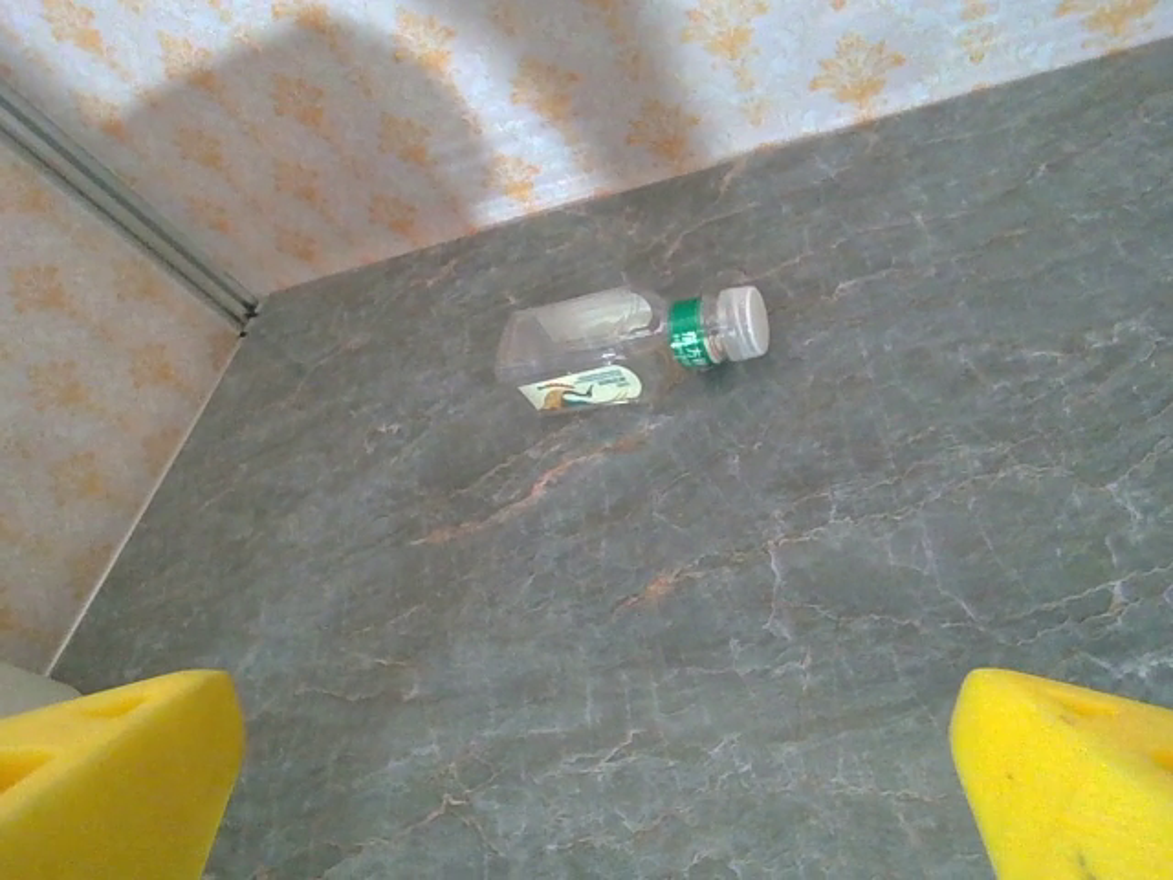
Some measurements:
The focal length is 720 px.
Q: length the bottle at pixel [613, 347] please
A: Roughly 164 millimeters.
